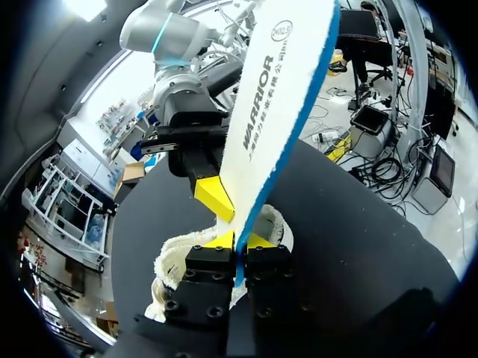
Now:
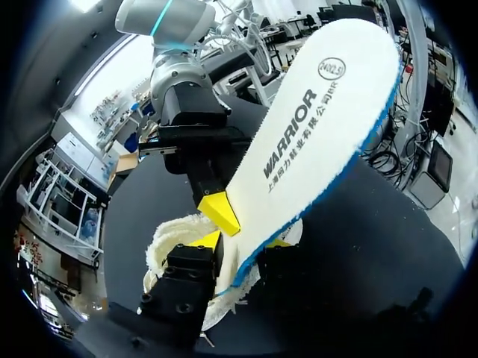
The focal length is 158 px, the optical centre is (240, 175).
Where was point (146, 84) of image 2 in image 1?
[150, 94]
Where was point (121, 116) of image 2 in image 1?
[127, 124]
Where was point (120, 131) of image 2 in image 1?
[126, 139]
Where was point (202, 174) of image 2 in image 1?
moved
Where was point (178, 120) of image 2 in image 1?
moved
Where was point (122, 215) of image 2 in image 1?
[131, 224]
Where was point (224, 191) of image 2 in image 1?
moved
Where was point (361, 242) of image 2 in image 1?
[349, 253]
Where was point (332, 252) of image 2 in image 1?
[321, 262]
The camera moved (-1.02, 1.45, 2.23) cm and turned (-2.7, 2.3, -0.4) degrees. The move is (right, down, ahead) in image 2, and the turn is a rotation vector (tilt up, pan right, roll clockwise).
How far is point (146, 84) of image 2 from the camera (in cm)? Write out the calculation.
Match in image 1: (150, 94)
Lens distortion: too large to triangulate
Estimated depth ~ 322.8 cm
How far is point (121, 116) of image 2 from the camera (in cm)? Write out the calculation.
Match in image 1: (127, 124)
Lens distortion: too large to triangulate
Estimated depth ~ 320.8 cm
